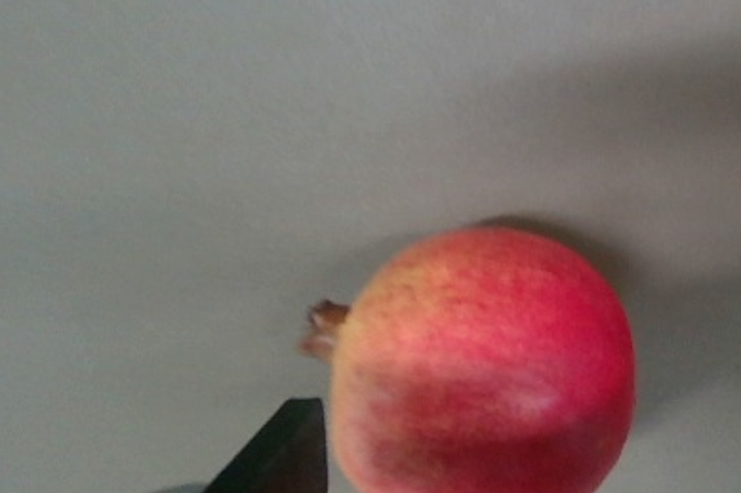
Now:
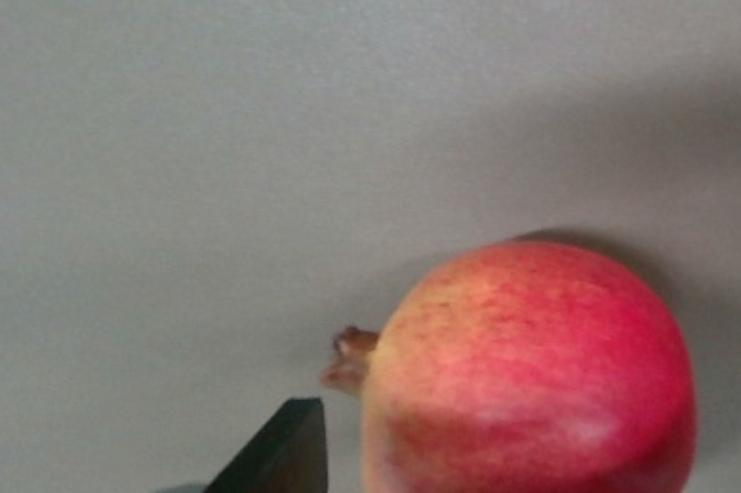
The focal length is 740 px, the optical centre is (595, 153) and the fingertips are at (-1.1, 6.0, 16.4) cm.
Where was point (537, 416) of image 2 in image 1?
[485, 388]
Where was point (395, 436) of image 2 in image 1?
[359, 402]
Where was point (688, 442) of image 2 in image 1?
[626, 412]
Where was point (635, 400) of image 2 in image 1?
[574, 376]
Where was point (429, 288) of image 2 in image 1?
[395, 270]
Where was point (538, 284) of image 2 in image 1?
[492, 270]
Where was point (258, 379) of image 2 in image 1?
[240, 344]
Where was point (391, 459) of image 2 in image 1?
[356, 422]
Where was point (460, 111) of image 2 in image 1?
[431, 102]
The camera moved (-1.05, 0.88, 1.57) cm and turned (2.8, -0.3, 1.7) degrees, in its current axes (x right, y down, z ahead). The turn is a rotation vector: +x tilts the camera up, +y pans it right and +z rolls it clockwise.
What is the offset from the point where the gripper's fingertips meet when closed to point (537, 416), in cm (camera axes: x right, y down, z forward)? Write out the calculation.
Match in image 1: (485, 388)
Lens distortion: small
With the camera's turn undone = (485, 388) rotated by (-2.8, 0.3, -1.7) degrees = (495, 431)
Shift in x = 495 - 537 = -42 px
Pixels from centre = 495 - 595 = -100 px
Depth = (focal length * move right - pixels from centre * move ahead) / shift = (740 * (-1.05) - (-100) * 1.57) / (-42) = (-777 - (-157)) / (-42) = -620 / (-42) = 14.8 cm
Right of the camera = (x - centre x) * depth / focal length = (537 - 595) * 14.8 / 740 = -1.2 cm
Down from the camera = (y - centre y) * depth / focal length = (416 - 153) * 14.8 / 740 = 5.3 cm
Offset = (right, down, depth) - fingertips = (-1.2, 5.3, 14.8) - (-1.1, 6.0, 16.4) = (-0.1, -0.7, -1.6) cm
If I closed now, would that point be between the fingertips? yes
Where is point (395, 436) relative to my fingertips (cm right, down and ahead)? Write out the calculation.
Match in image 1: (359, 402)
Lens distortion: small
With the camera's turn undone = (359, 402) rotated by (-2.8, 0.3, -1.7) degrees = (367, 450)
Shift in x = 367 - 395 = -28 px
Pixels from centre = 367 - 595 = -228 px
Depth = (focal length * move right - pixels from centre * move ahead) / shift = (740 * (-1.05) - (-228) * 1.57) / (-28) = (-777 - (-357.96)) / (-28) = -419.04 / (-28) = 15.0 cm
Right of the camera = (x - centre x) * depth / focal length = (395 - 595) * 15.0 / 740 = -4.1 cm
Down from the camera = (y - centre y) * depth / focal length = (436 - 153) * 15.0 / 740 = 5.7 cm
Offset = (right, down, depth) - fingertips = (-4.1, 5.7, 15.0) - (-1.1, 6.0, 16.4) = (-3.0, -0.3, -1.4) cm
If I closed now, would that point be between the fingertips? maybe
